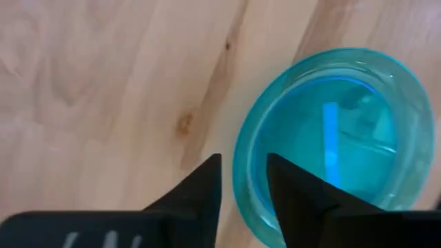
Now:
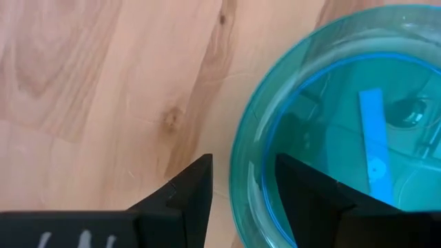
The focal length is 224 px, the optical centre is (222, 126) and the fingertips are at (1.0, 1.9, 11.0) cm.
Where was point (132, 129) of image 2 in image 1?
[153, 132]
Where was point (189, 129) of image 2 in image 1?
[199, 131]
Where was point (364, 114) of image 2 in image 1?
[323, 121]
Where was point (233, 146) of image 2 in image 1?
[236, 146]
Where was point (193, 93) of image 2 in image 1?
[203, 103]
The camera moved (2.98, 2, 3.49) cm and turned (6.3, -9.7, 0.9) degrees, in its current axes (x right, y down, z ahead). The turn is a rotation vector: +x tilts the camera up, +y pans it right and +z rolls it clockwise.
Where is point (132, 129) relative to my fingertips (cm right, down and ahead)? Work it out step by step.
In image 1: (153, 132)
Lens distortion: small
With the camera's turn undone = (153, 132) rotated by (-6.3, 9.7, -0.9) degrees = (193, 157)
Disparity in x = 193 − 132 = 61 px
Pixels from centre = 193 − 222 = -29 px
Depth = (focal length × move right − pixels from centre × move ahead) / disparity = (224 × 2.98 − (-29) × 3.49) / 61 = (667.52 − (-101.21)) / 61 = 768.73 / 61 = 12.6 cm
Right of the camera = (x − centre x) × depth / focal length = (132 − 222) × 12.6 / 224 = -5.1 cm
Down from the camera = (y − centre y) × depth / focal length = (129 − 126) × 12.6 / 224 = 0.2 cm
Offset = (right, down, depth) − fingertips = (-5.1, 0.2, 12.6) − (1.0, 1.9, 11.0) = (-6.1, -1.7, 1.6) cm
Between the fingers? no
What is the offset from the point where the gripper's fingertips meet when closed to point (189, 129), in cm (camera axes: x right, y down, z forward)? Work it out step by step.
In image 1: (199, 131)
Lens distortion: small
With the camera's turn undone = (199, 131) rotated by (-6.3, 9.7, -0.9) degrees = (237, 156)
Disparity in x = 237 − 189 = 48 px
Pixels from centre = 237 − 222 = 15 px
Depth = (focal length × move right − pixels from centre × move ahead) / disparity = (224 × 2.98 − 15 × 3.49) / 48 = (667.52 − 52.35) / 48 = 615.17 / 48 = 12.8 cm
Right of the camera = (x − centre x) × depth / focal length = (189 − 222) × 12.8 / 224 = -1.9 cm
Down from the camera = (y − centre y) × depth / focal length = (129 − 126) × 12.8 / 224 = 0.2 cm
Offset = (right, down, depth) − fingertips = (-1.9, 0.2, 12.8) − (1.0, 1.9, 11.0) = (-2.9, -1.7, 1.8) cm
Between the fingers? no
